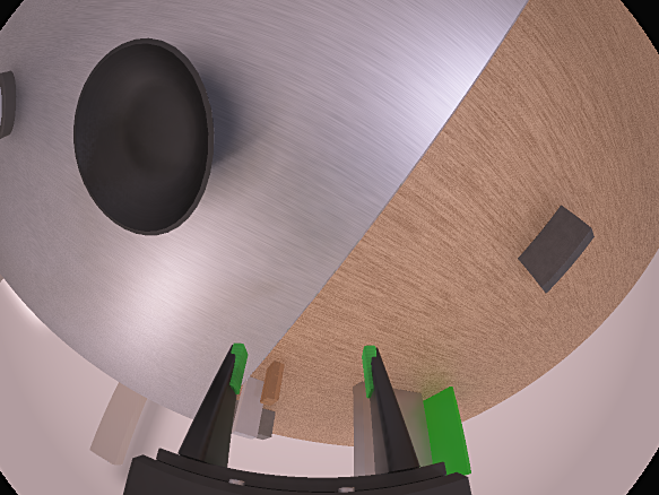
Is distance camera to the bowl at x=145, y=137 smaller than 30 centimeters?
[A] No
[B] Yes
[B]
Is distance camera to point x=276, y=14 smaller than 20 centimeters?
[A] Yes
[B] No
[A]
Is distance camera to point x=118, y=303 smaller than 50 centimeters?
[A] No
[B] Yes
[B]
